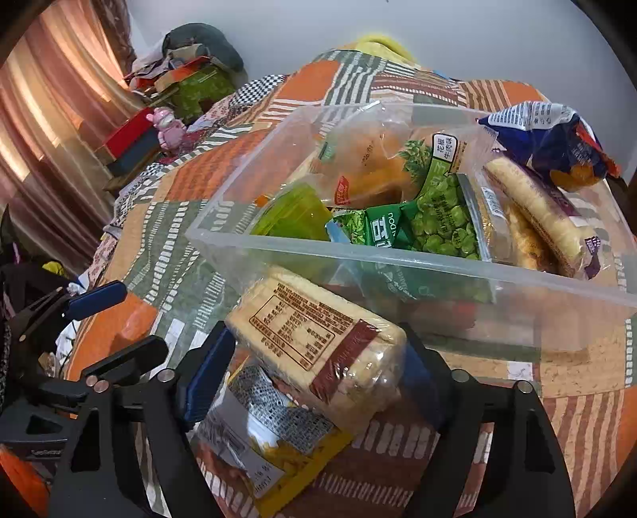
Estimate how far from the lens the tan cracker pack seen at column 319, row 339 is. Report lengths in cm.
8.3
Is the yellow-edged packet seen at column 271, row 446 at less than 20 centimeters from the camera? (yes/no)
yes
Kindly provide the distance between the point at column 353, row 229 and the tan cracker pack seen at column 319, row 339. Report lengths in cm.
5.0
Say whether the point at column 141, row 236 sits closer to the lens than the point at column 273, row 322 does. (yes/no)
no
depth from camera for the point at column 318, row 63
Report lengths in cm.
48.5
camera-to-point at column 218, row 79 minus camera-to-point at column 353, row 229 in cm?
107.2
